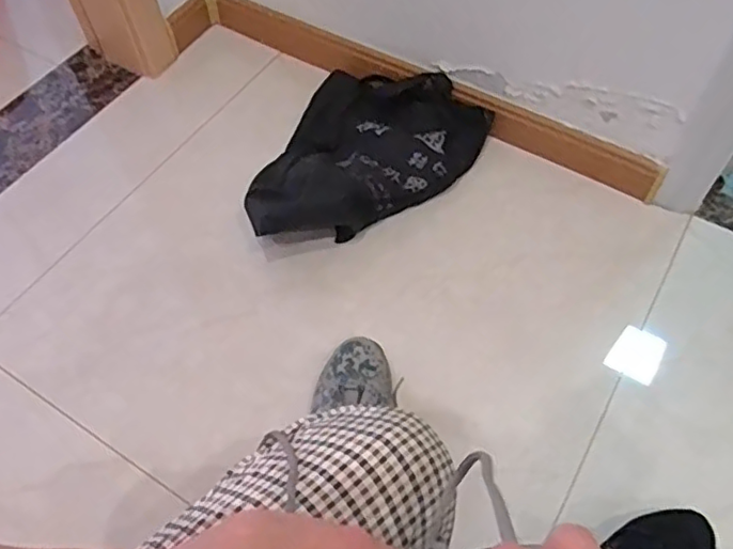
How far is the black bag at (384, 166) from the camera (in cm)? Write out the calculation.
Endpoints: (255, 234), (493, 115)
Real size ≈ 42.3 cm
Apparent size = sqrt((493 - 255)^2 + (234 - 115)^2) = 266 px
Focal length ≈ 630 px
Depth = focal length * real size / apparent size = 630 * 42.3 / 266 = 100.2 cm
